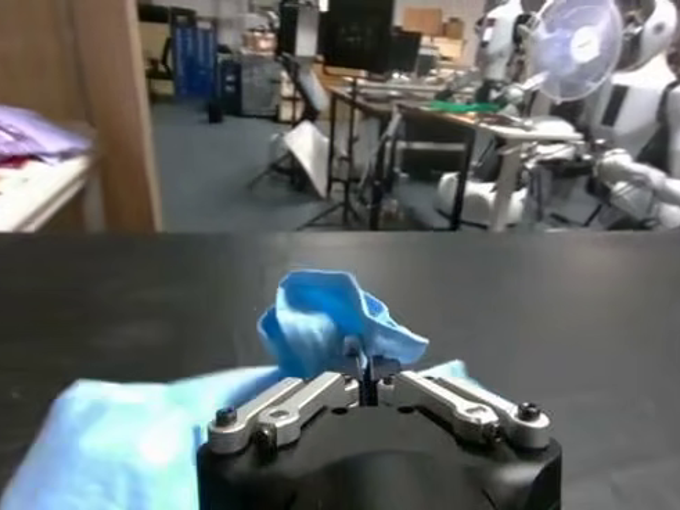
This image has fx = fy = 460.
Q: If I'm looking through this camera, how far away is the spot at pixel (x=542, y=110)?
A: 1744 mm
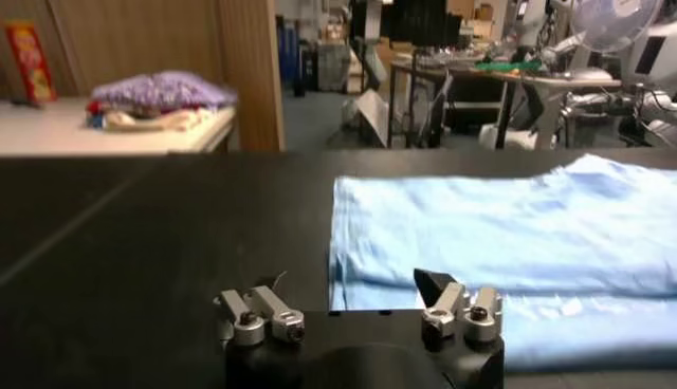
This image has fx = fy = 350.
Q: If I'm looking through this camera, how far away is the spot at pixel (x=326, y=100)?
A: 5283 mm
